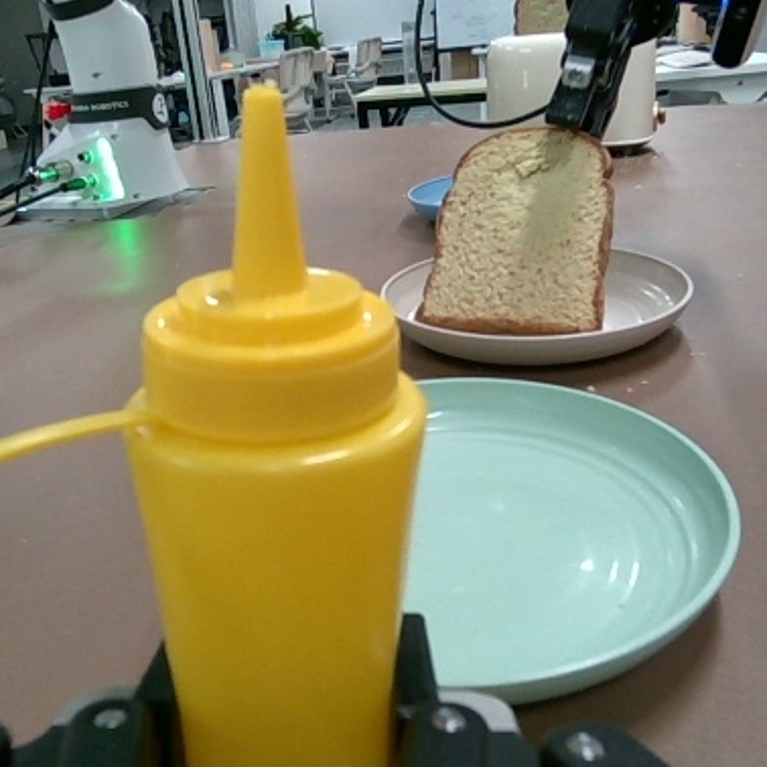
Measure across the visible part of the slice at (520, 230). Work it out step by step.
Real size ≈ 10.9 cm
Opposite edges: (438, 222), (610, 240)
Size in pixels = √((610 - 438)² + (240 - 222)²) = 173 px
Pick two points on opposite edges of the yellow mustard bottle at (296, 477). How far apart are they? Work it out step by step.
Real size ≈ 3.7 cm
Opposite edges: (132, 462), (413, 488)
Size in pixels = √((413 - 132)² + (488 - 462)²) = 282 px
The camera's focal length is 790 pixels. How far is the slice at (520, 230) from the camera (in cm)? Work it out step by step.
Distance from the camera = focal length · real size / size in pixels = 790 · 10.9 / 173 = 49.8 cm
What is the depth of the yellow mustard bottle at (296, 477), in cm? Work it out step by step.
Distance from the camera = focal length · real size / size in pixels = 790 · 3.7 / 282 = 10.4 cm
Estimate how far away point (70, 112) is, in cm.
102.5
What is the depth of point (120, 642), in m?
0.27
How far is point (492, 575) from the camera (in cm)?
27.9
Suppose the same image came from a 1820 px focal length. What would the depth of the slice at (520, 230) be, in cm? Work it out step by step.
Distance from the camera = focal length · real size / size in pixels = 1820 · 10.9 / 173 = 114.7 cm
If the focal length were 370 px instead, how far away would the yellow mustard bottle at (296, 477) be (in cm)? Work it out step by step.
Distance from the camera = focal length · real size / size in pixels = 370 · 3.7 / 282 = 4.9 cm
